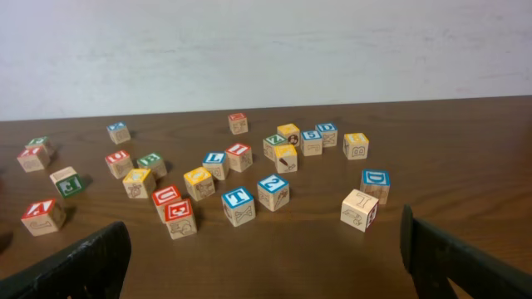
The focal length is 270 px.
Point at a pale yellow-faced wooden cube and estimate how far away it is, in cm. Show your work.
Pixel: (139, 181)
Endpoints: (139, 169), (139, 198)
Apparent size = 198 − 169 = 29 px
True size ≈ 4.1 cm
Depth = focal length × true size ÷ apparent size = 270 × 4.1 ÷ 29 = 38.2 cm
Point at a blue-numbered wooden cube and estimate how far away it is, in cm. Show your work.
Pixel: (274, 190)
Endpoints: (258, 200), (289, 185)
Apparent size = √((289 − 258)² + (200 − 185)²) = 34 px
True size ≈ 4.5 cm
Depth = focal length × true size ÷ apparent size = 270 × 4.5 ÷ 34 = 35.7 cm
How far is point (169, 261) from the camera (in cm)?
28.8
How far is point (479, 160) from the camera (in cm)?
39.9
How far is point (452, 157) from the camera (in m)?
0.412
